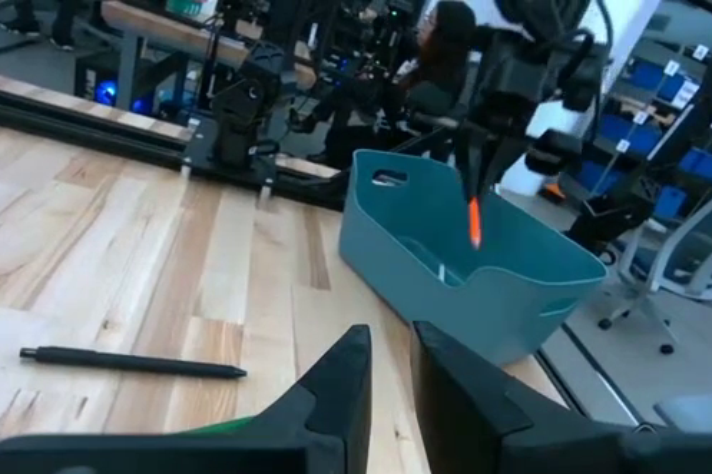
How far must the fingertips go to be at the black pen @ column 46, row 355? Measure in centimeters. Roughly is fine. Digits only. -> 28
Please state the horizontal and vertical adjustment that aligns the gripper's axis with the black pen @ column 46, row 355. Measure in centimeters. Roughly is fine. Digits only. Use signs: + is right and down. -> (-21, 10)
